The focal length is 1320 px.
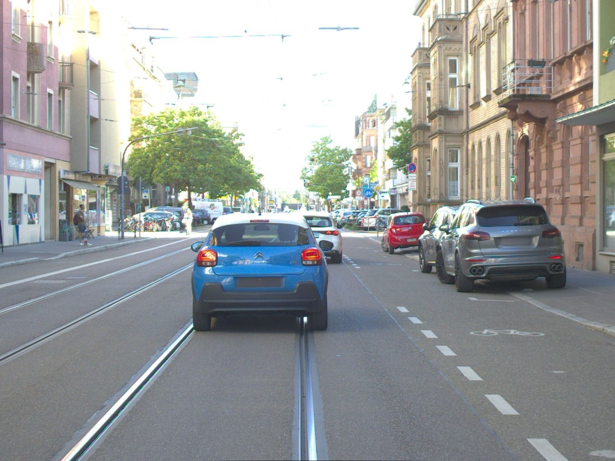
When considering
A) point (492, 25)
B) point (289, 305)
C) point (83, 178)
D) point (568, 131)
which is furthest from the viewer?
point (83, 178)

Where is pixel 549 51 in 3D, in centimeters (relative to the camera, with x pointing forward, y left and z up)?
(3827, -703, 517)

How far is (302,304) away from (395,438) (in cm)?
672

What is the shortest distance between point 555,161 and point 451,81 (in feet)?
58.7

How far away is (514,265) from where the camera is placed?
23.5 meters

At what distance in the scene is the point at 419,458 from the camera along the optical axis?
8.15 m

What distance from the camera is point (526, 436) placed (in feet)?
29.6

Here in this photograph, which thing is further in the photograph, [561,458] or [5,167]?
[5,167]

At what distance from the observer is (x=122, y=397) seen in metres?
10.8

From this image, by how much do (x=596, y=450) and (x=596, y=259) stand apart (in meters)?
22.6

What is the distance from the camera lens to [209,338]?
15765 mm

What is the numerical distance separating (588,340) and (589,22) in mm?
17659

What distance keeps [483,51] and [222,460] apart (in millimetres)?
44862

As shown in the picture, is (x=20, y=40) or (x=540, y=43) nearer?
(x=540, y=43)

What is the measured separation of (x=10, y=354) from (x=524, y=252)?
39.2ft

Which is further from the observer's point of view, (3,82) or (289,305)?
(3,82)

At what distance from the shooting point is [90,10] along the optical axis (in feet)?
210

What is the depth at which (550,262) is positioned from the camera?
77.4 feet

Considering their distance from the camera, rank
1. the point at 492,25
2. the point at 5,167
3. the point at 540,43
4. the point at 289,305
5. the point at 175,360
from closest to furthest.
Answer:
1. the point at 175,360
2. the point at 289,305
3. the point at 540,43
4. the point at 5,167
5. the point at 492,25

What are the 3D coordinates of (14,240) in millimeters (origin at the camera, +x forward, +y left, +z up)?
(46178, 10288, -348)

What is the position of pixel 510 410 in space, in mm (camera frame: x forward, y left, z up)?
(10131, -1561, -1374)

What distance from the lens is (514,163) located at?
145 ft

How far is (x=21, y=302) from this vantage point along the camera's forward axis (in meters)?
21.5
